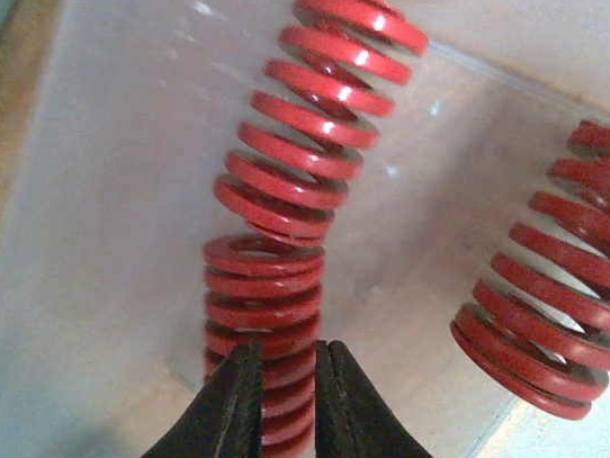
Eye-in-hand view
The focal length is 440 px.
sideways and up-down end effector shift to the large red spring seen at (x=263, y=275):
0 cm to the left; 2 cm up
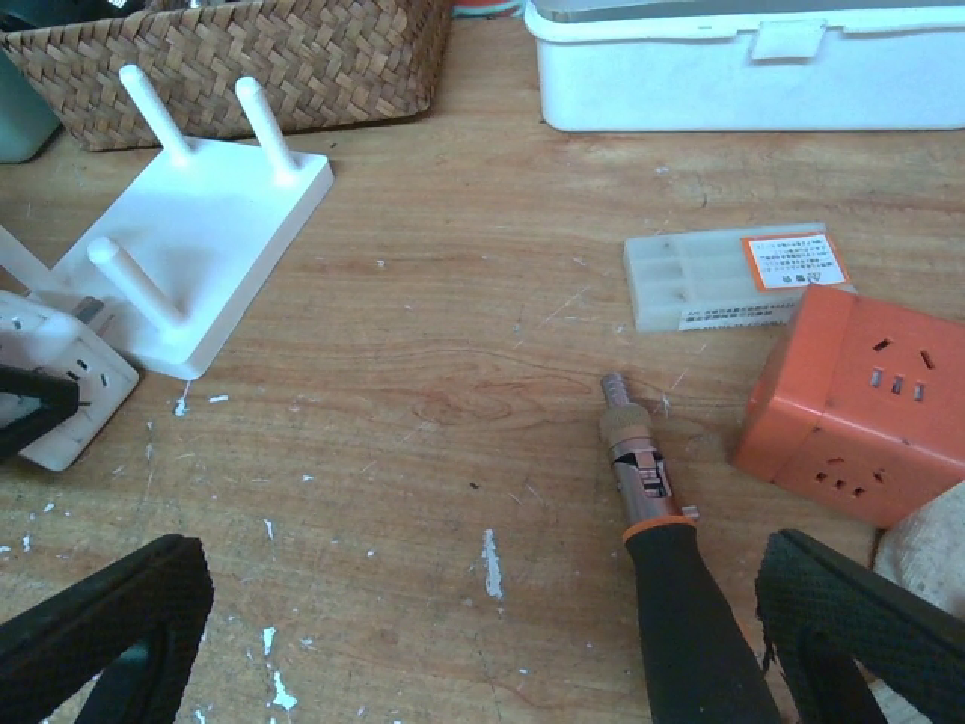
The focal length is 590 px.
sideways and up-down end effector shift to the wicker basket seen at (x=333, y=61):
9 cm to the left; 7 cm up
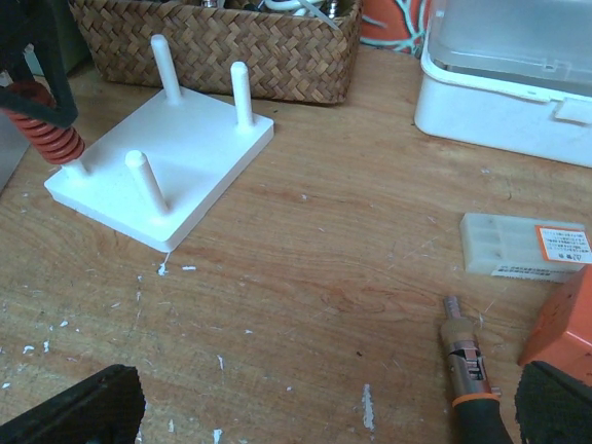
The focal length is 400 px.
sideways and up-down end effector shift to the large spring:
19 cm to the left; 1 cm up
